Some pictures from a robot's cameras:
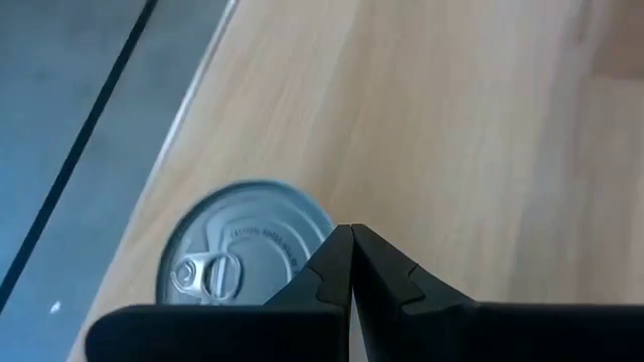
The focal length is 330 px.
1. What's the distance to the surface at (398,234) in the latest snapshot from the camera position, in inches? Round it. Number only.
6
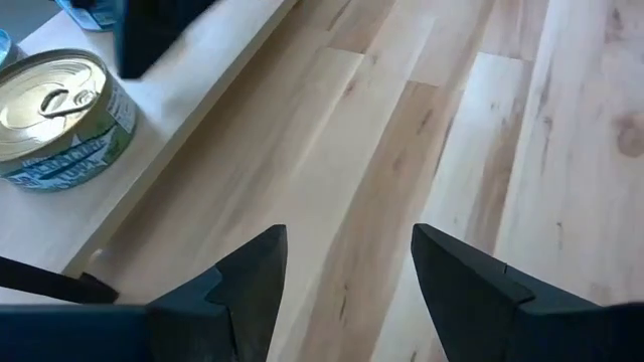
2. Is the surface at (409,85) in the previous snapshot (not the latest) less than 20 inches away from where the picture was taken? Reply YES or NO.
YES.
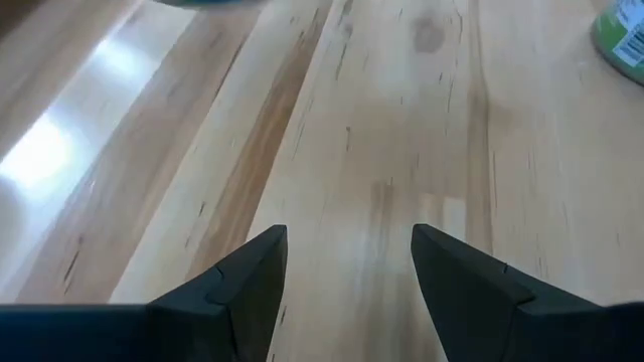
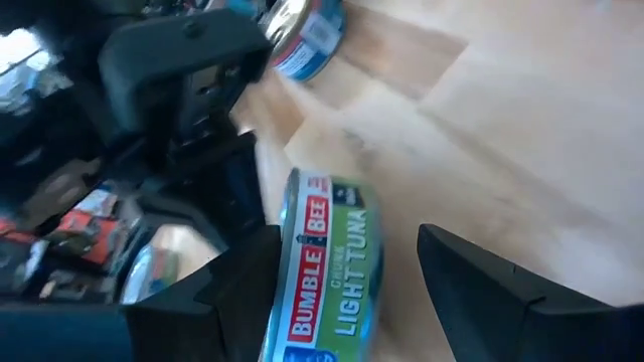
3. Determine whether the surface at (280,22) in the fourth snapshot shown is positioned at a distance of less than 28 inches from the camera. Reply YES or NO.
YES.
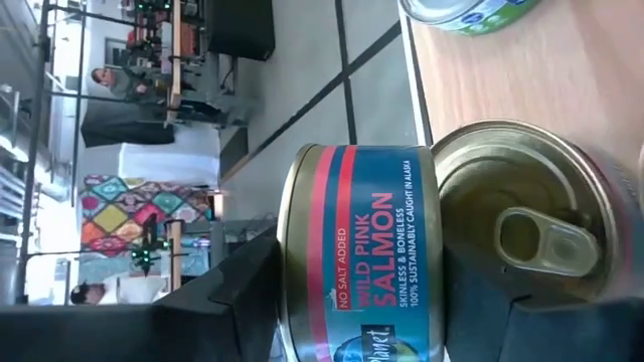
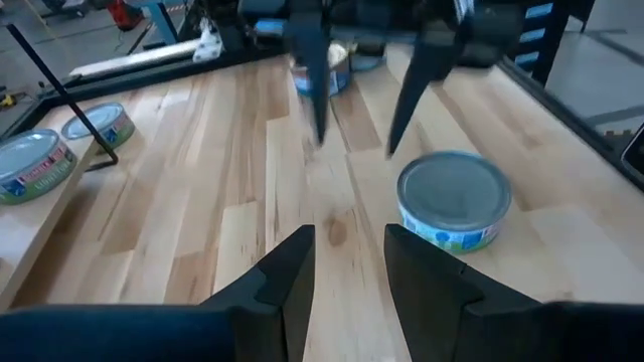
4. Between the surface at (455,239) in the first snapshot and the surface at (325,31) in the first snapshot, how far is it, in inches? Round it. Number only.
5
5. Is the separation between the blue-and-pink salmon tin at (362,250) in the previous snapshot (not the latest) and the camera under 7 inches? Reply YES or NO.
YES.
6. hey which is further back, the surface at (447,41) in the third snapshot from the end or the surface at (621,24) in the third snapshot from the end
surface at (447,41) in the third snapshot from the end
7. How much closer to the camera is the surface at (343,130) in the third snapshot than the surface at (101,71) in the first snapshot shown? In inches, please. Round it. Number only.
43
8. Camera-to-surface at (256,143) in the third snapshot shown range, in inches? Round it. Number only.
6
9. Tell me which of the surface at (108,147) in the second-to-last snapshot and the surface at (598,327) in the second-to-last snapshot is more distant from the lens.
surface at (108,147) in the second-to-last snapshot
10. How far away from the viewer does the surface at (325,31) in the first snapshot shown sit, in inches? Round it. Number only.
8
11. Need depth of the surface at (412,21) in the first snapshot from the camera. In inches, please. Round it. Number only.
7
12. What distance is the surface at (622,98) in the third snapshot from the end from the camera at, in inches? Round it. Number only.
4
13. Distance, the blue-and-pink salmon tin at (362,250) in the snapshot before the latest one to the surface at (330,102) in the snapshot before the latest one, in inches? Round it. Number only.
83
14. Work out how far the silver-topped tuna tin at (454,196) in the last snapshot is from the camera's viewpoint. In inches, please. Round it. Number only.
10
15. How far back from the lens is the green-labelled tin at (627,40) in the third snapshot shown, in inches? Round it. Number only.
6
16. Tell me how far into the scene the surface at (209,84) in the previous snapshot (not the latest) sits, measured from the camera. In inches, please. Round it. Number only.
129
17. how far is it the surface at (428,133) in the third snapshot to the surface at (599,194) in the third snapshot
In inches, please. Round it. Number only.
3
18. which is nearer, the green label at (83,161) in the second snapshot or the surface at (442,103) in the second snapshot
green label at (83,161) in the second snapshot
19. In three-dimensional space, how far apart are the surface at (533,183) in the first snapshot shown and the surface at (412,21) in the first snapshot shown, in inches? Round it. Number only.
4
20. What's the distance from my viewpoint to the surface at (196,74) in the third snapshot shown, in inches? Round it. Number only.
7
